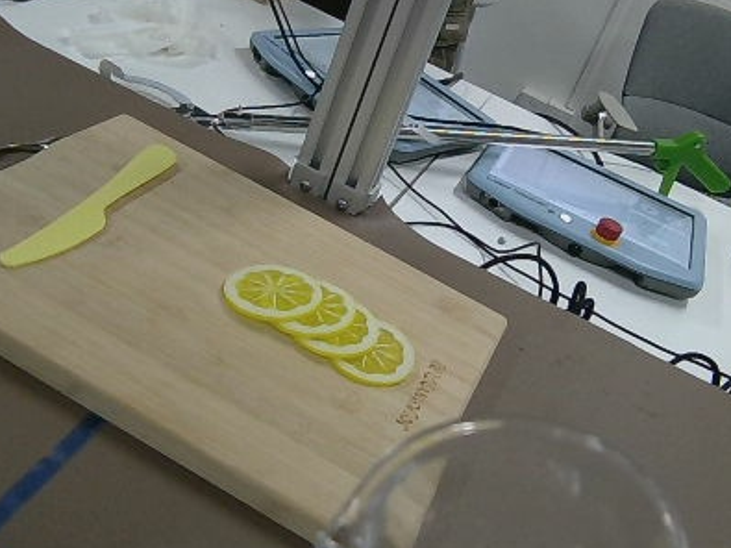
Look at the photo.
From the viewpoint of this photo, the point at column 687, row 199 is 48.5 in away.
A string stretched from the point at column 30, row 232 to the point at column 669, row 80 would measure 71.6 in.
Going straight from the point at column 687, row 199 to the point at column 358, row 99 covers 30.7 in.
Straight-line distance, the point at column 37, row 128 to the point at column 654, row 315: 25.2 in.
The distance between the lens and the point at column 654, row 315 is 36.3 in.
